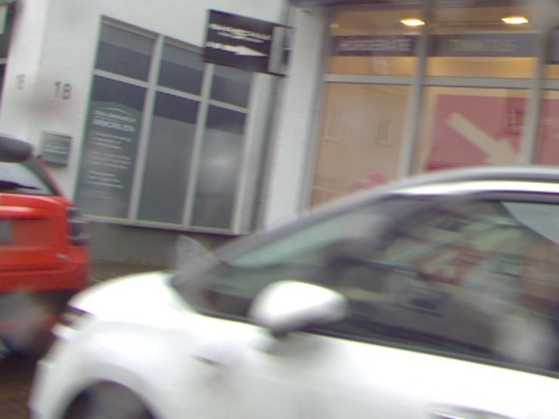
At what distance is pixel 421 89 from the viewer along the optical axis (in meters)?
6.50

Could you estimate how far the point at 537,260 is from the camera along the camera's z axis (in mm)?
2027

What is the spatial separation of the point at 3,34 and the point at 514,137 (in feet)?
23.0

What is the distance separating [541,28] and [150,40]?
623 cm

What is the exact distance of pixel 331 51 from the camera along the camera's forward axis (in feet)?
23.9

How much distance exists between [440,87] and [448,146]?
999 millimetres

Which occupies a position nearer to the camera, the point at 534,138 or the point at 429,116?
the point at 534,138

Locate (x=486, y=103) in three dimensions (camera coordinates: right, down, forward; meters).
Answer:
(2.07, -1.02, 7.12)

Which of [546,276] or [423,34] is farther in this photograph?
[423,34]

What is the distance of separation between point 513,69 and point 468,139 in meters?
0.80

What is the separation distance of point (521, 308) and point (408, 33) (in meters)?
4.79

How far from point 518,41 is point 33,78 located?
6.48 m

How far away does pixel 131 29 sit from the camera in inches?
422

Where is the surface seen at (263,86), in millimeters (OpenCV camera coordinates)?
(-206, -1943, 12209)

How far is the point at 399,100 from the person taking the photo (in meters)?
7.69

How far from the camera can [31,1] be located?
10231 mm

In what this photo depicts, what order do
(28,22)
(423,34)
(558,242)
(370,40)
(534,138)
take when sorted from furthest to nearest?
1. (28,22)
2. (370,40)
3. (423,34)
4. (534,138)
5. (558,242)

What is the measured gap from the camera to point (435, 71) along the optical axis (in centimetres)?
750

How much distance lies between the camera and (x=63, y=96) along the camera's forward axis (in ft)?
33.1

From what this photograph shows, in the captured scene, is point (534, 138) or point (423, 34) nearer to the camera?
point (534, 138)

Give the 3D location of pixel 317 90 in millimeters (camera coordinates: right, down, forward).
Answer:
(402, -1139, 7290)

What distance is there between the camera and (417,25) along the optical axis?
741 centimetres

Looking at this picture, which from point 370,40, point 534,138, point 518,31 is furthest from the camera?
point 370,40
